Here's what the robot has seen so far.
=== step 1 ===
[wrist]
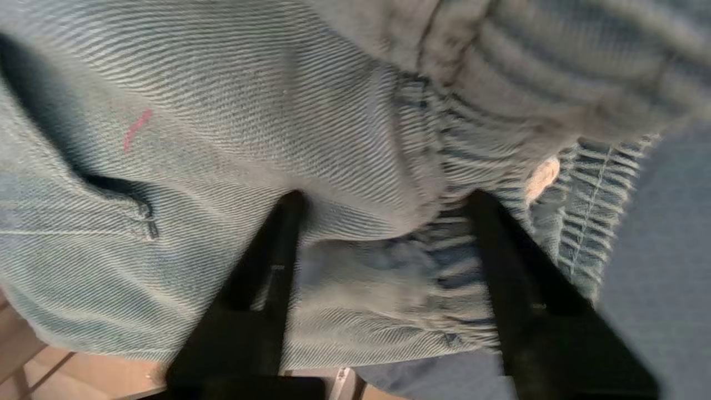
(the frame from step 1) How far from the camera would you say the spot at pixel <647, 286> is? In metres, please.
0.141
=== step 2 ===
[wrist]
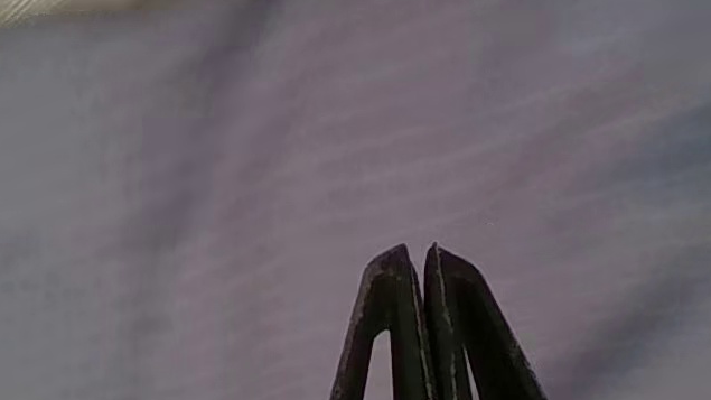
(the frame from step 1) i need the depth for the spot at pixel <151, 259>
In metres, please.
0.137
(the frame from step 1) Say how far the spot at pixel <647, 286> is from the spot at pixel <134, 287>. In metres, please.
0.211
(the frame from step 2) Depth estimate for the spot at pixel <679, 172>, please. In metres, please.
0.156
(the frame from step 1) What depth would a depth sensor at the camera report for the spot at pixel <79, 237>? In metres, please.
0.136
